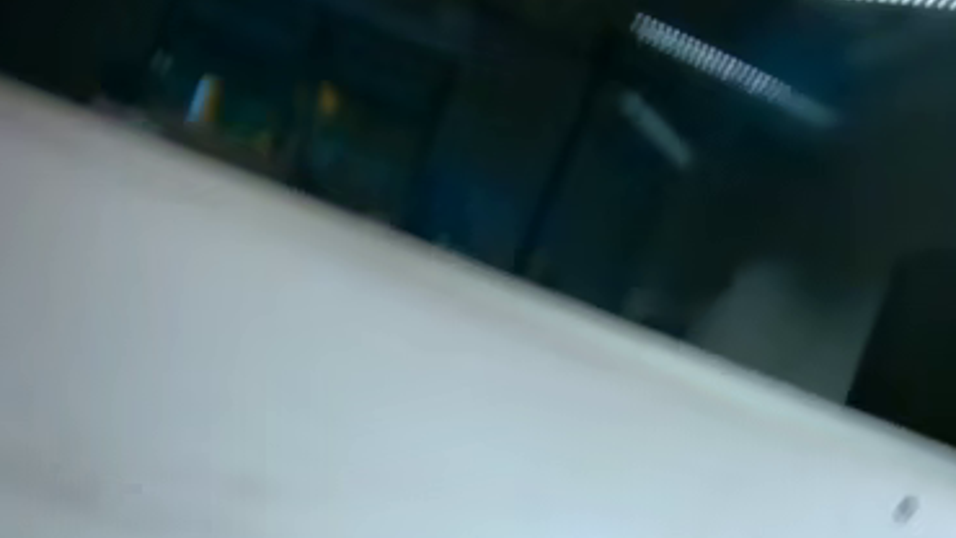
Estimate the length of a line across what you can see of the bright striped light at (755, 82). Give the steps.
True size ≈ 18.1 cm
Opposite edges: (634, 24), (834, 121)
Size in pixels = √((834 - 634)² + (121 - 24)²) = 222 px
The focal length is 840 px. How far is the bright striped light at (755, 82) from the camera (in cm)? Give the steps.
Distance from the camera = focal length · true size / size in pixels = 840 · 18.1 / 222 = 68.5 cm
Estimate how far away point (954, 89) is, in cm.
68.3
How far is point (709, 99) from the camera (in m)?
0.656
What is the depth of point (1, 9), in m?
0.572
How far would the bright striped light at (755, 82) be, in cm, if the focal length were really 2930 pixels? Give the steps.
Distance from the camera = focal length · true size / size in pixels = 2930 · 18.1 / 222 = 238.9 cm
